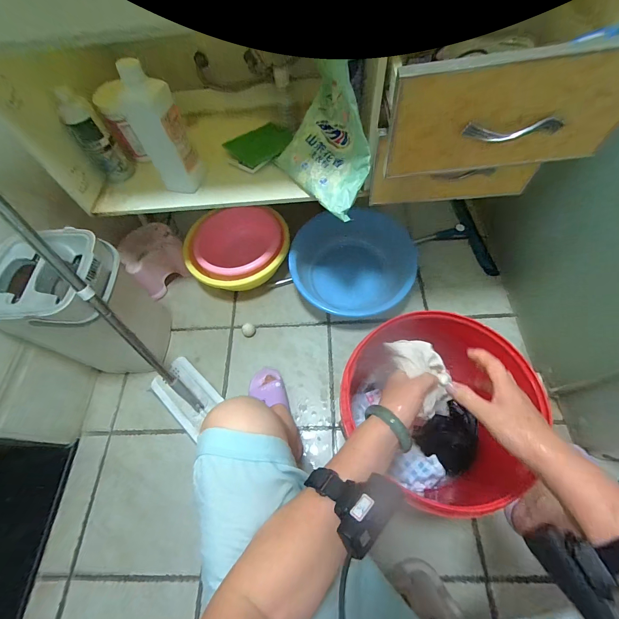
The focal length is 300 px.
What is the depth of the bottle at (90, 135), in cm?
67.1
